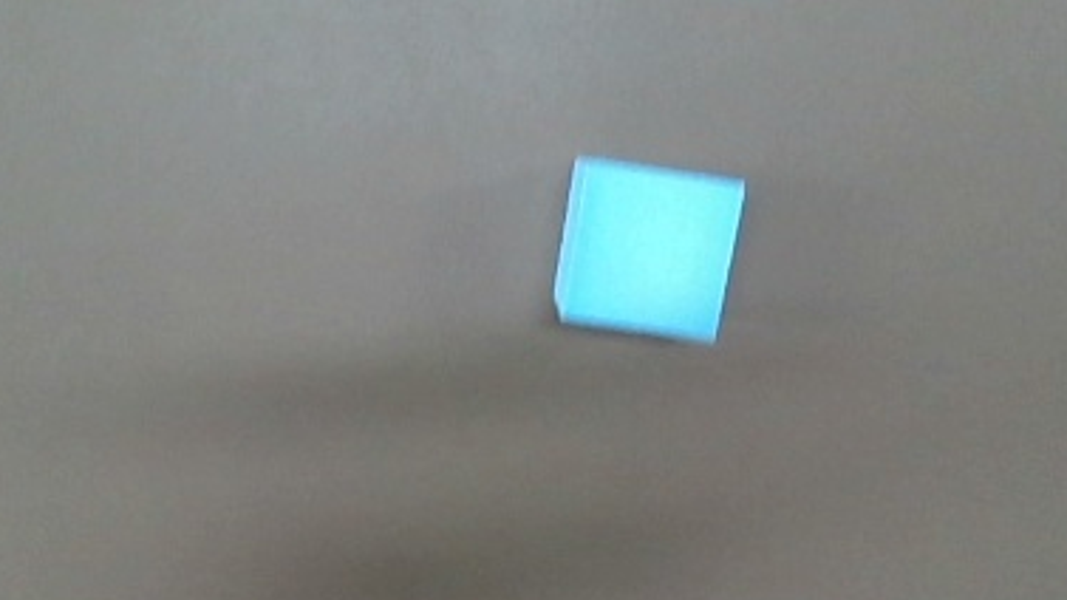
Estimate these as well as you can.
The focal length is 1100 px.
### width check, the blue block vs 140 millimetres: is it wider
No

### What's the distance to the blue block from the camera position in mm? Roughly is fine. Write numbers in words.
Four hundred forty-three millimetres

